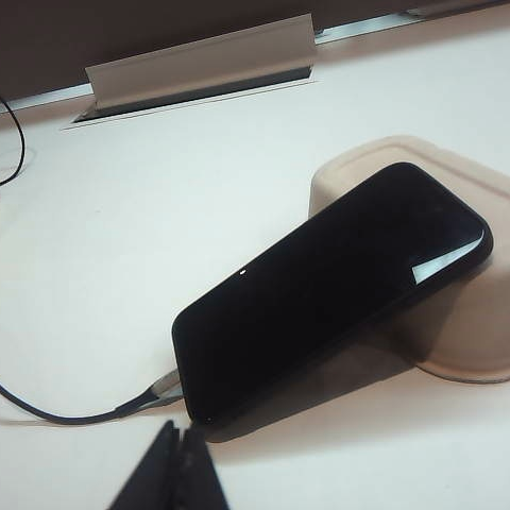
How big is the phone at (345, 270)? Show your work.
Real size ≈ 16.3 cm
Edges: (179, 375), (459, 198)
Apparent size = √((459 - 179)² + (375 - 198)²) = 331 px
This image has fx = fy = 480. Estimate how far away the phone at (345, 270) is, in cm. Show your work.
Depth = focal length · real size / apparent size = 480 · 16.3 / 331 = 23.6 cm
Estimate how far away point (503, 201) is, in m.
0.25
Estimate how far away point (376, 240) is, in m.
0.24
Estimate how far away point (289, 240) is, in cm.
26.8
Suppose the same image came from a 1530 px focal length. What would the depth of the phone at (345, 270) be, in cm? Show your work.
Depth = focal length · real size / apparent size = 1530 · 16.3 / 331 = 75.3 cm
